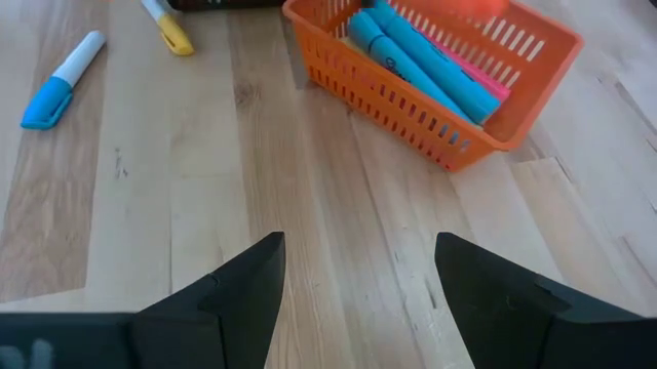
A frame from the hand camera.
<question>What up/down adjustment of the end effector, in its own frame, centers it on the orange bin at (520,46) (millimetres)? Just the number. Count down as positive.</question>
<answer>-66</answer>
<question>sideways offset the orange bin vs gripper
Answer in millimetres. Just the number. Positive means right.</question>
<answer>+117</answer>
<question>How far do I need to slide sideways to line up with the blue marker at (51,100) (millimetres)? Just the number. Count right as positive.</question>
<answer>-188</answer>
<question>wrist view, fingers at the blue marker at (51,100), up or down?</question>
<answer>up</answer>
